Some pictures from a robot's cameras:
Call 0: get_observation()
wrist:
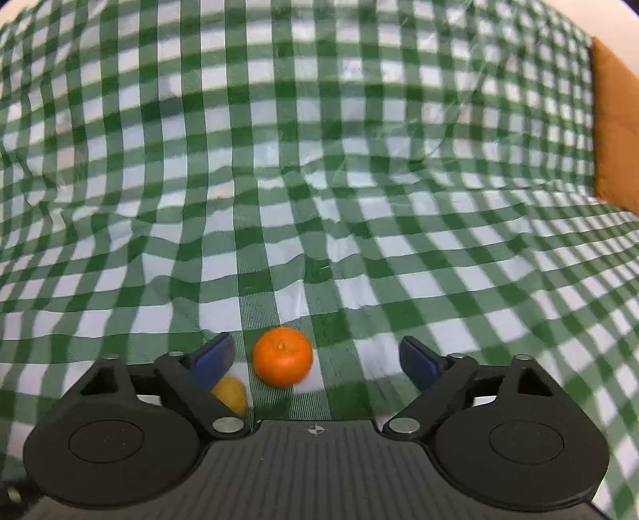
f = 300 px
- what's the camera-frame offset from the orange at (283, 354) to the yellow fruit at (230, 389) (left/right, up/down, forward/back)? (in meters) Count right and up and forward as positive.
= (-0.030, -0.019, -0.011)
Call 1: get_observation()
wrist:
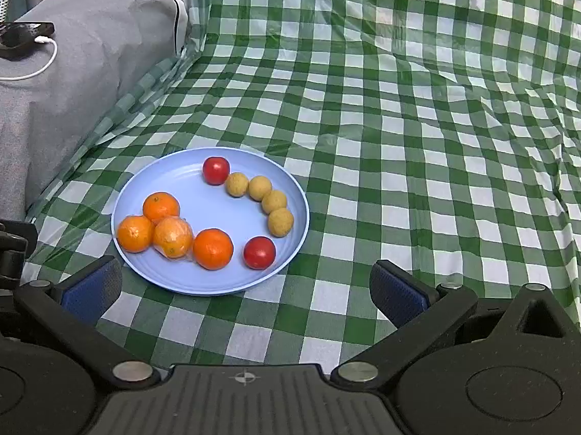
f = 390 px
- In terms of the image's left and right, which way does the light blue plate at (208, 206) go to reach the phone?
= left
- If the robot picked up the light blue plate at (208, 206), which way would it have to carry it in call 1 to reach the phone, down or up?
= up
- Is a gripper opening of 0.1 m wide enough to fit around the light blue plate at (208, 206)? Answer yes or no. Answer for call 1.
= no
